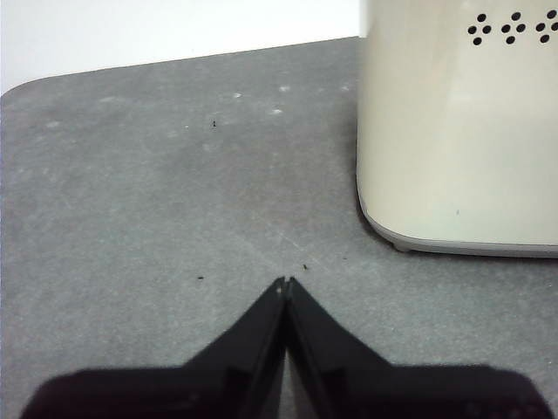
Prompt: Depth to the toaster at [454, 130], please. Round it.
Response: 20 centimetres

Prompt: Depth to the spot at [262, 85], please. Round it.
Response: 55 centimetres

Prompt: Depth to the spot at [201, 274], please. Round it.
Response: 27 centimetres

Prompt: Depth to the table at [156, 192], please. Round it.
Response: 36 centimetres

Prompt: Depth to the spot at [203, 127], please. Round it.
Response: 46 centimetres

